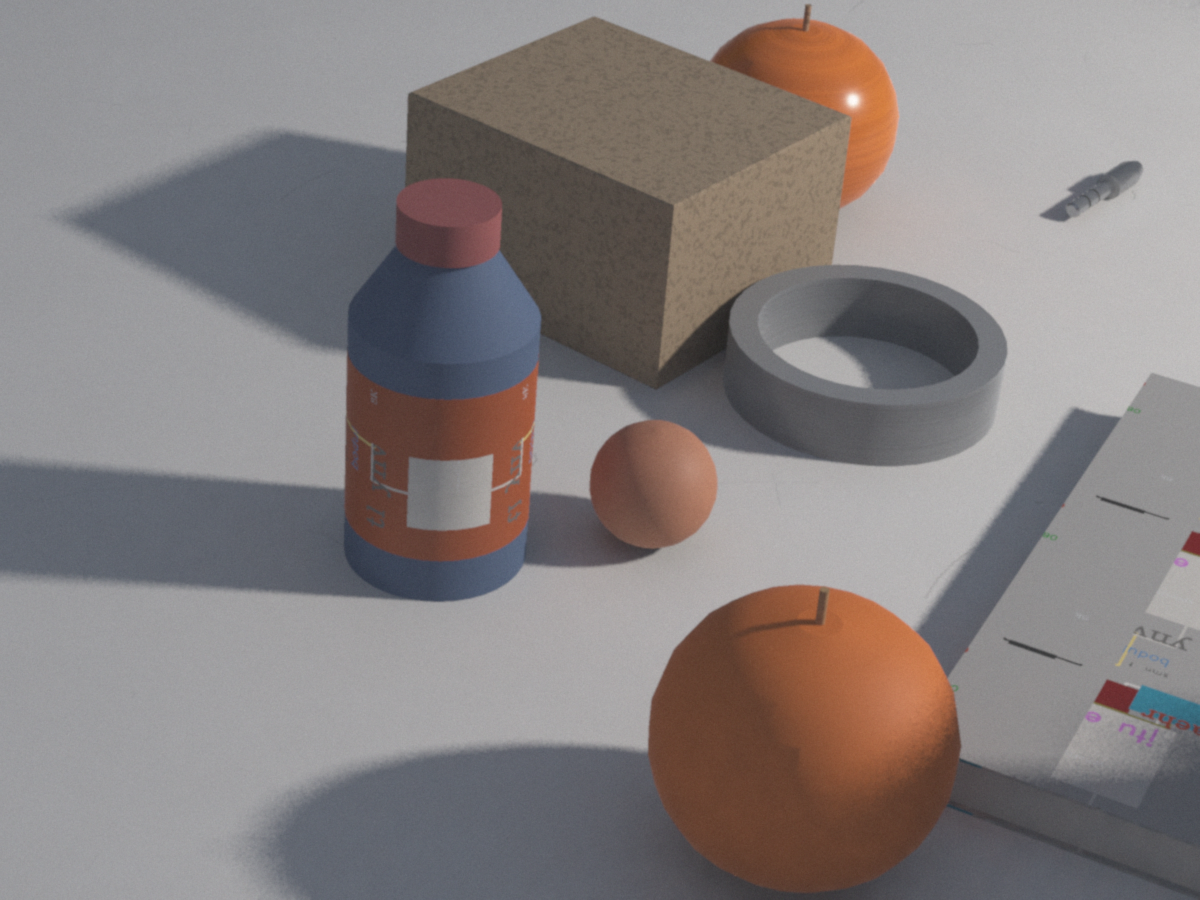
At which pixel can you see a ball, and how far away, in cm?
(653, 484), 75.9 cm

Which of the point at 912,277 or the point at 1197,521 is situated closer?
the point at 1197,521

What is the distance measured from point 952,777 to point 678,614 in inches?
5.53

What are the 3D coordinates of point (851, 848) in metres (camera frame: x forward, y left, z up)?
(0.621, -0.062, -0.099)

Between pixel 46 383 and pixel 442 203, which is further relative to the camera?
pixel 46 383

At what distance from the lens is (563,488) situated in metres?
0.809

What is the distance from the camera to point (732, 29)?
1134 mm

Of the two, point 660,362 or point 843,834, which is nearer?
point 843,834

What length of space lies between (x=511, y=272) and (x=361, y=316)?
0.045 m

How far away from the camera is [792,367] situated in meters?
0.837

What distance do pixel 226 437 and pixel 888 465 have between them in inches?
8.60

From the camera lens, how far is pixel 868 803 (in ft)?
2.019

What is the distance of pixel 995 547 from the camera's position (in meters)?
0.798

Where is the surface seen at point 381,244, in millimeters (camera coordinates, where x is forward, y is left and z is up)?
(940, 82, 77)

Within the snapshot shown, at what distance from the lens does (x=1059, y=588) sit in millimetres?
750

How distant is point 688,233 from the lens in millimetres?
839

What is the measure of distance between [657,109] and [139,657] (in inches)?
11.40

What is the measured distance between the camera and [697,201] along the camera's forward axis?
2.742 ft
